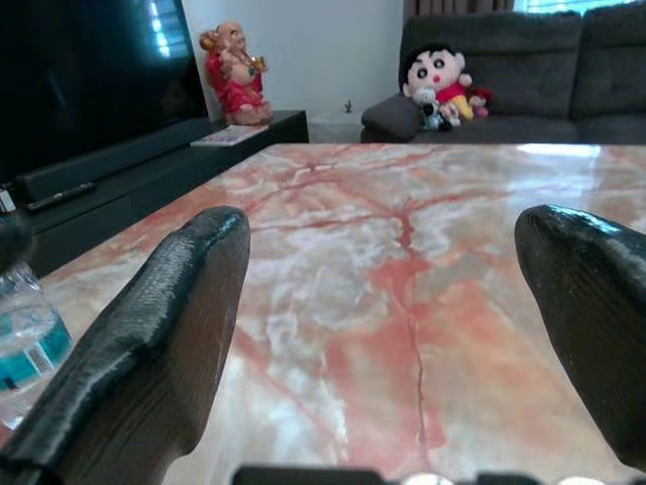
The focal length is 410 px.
So how far away from us is the surface at <121, 273> in this picture? (in inches) A rough figure will do. Number only.
17
So how far away from us is the surface at <58, 271> in this picture? (in inches) A rough figure will do. Number only.
18
So how far away from us is the surface at <401, 194> in this picture? (in inches) A rough figure will do. Number only.
21
So how far away from us is the surface at <235, 216> in this picture? (in inches) A rough figure will do. Number only.
4
So how far away from us is the surface at <495, 445> in this picture? (in inches) A rough figure will do. Number only.
8
So how far away from us is the surface at <319, 322> in this picture? (in inches) A rough figure will do. Number only.
12
Say whether the surface at <304, 250> is located less than 27 inches from the camera that shot this. Reply YES or NO.
YES
